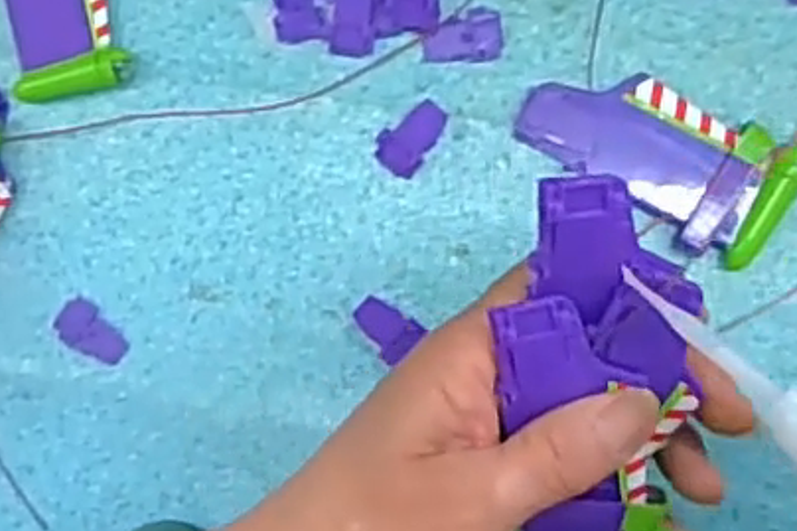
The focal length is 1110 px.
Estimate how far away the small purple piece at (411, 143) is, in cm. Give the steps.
Endpoints: (435, 102), (385, 169)
Physical size: about 2.9 cm
Apparent size = sqrt((435 - 385)^2 + (169 - 102)^2) = 84 px
Distance from the camera = focal length * physical size / apparent size = 1110 * 2.9 / 84 = 38.3 cm
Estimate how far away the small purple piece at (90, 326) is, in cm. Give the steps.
Endpoints: (59, 310), (125, 355)
Physical size: about 2.9 cm
Apparent size = sqrt((125 - 59)^2 + (355 - 310)^2) = 80 px
Distance from the camera = focal length * physical size / apparent size = 1110 * 2.9 / 80 = 40.2 cm
